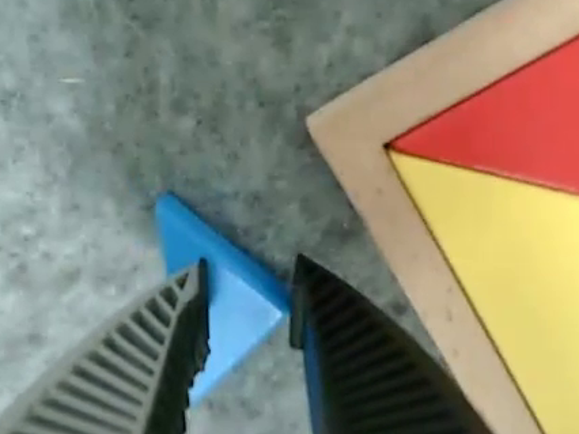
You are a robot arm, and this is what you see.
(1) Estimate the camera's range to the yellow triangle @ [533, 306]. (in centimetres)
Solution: 11.2 centimetres
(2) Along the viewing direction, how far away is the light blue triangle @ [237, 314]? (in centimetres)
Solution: 11.4 centimetres
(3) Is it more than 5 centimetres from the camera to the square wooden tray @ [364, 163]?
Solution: yes
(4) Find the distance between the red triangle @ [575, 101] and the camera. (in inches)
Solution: 3.8 inches
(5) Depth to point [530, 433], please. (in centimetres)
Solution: 12.5 centimetres
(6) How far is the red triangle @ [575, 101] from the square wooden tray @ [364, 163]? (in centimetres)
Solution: 3.3 centimetres
